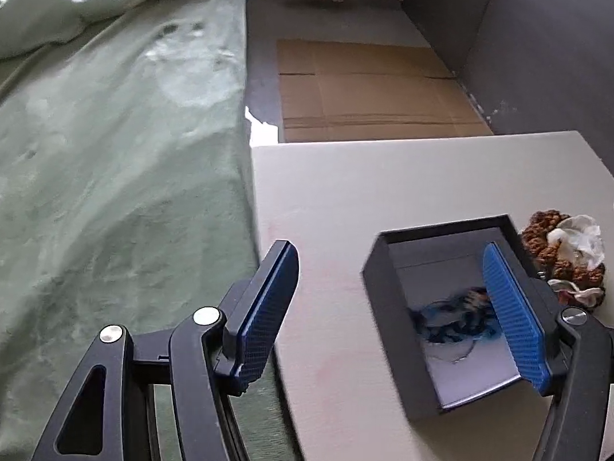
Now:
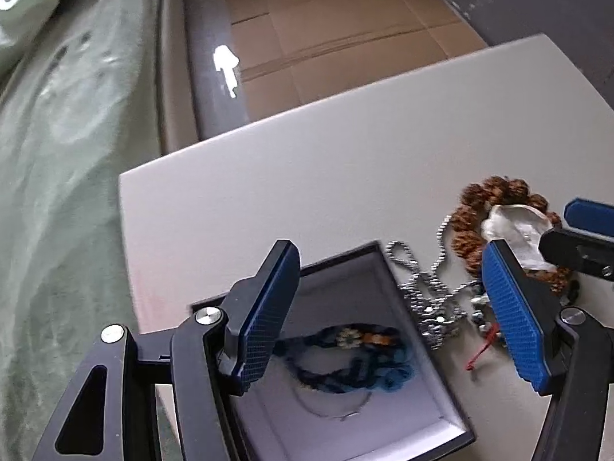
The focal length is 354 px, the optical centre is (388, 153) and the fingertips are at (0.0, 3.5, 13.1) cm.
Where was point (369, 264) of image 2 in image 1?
[496, 235]
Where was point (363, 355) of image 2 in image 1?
[474, 310]
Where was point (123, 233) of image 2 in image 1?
[252, 192]
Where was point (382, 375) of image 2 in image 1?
[489, 325]
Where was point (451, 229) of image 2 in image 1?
[526, 237]
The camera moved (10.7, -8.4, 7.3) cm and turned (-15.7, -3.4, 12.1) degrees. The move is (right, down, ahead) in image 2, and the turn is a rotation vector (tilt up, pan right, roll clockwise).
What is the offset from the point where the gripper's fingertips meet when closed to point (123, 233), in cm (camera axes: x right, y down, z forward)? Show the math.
In image 1: (252, 192)
Lens distortion: too large to triangulate
Estimated depth ≈ 20.6 cm
Right of the camera ≈ -19.9 cm
Down from the camera ≈ 6.0 cm
Offset = (right, down, depth) - fingertips = (-19.9, 6.0, 20.6) - (0.0, 3.5, 13.1) = (-19.9, 2.5, 7.5) cm
Between the fingers? no
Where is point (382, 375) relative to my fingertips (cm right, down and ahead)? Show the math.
In image 1: (489, 325)
Lens distortion: too large to triangulate
Estimated depth ≈ 16.8 cm
Right of the camera ≈ -0.3 cm
Down from the camera ≈ 12.3 cm
Offset = (right, down, depth) - fingertips = (-0.3, 12.3, 16.8) - (0.0, 3.5, 13.1) = (-0.3, 8.8, 3.7) cm
Between the fingers? no
